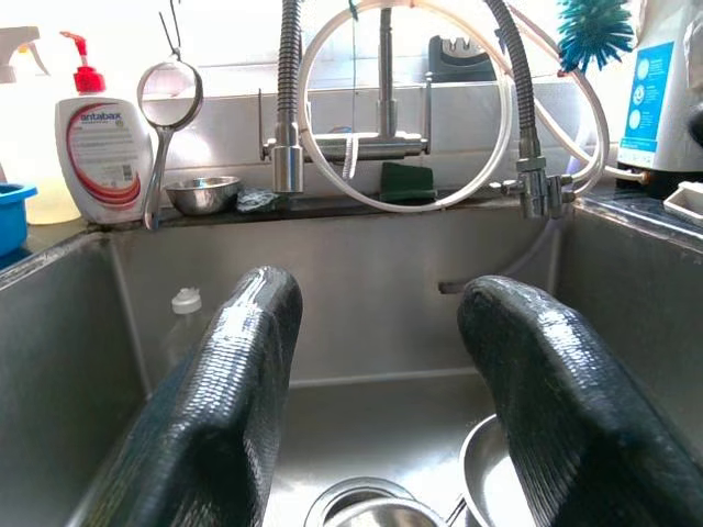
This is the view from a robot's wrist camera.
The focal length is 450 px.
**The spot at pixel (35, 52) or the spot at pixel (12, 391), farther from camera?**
The spot at pixel (35, 52)

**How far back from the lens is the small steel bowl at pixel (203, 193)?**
Approx. 47.2 centimetres

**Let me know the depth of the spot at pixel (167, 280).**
Approx. 49.8 centimetres

